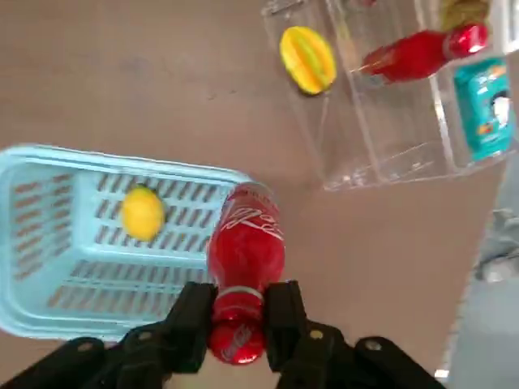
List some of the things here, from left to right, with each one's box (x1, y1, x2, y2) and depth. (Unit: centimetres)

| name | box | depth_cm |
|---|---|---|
| light blue plastic basket | [0, 146, 250, 340] | 48.7 |
| yellow lemon | [122, 186, 165, 241] | 48.2 |
| clear plastic organizer tray | [262, 0, 508, 190] | 55.7 |
| yellow lemon | [280, 26, 337, 95] | 45.5 |
| teal snack bag | [454, 58, 516, 160] | 37.3 |

